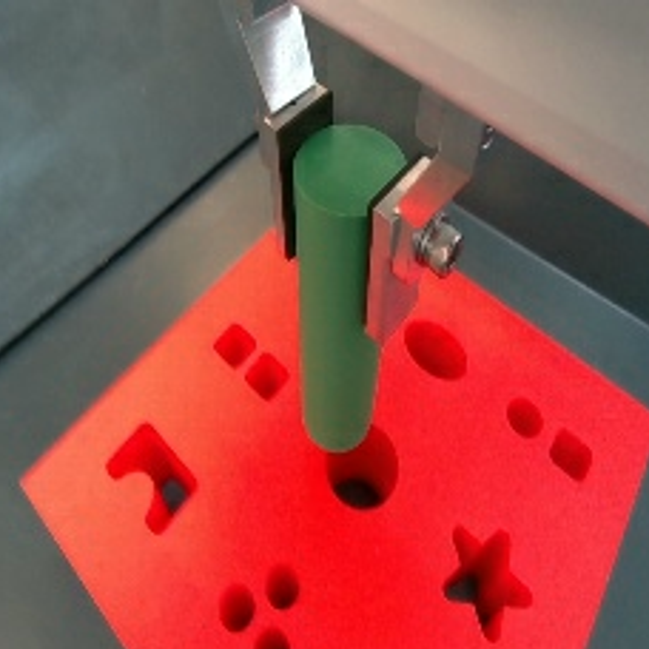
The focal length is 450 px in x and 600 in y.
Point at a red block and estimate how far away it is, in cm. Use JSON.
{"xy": [454, 567], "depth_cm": 19.4}
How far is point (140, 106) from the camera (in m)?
0.35
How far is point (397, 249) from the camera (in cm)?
11.4
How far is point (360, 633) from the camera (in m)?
0.18
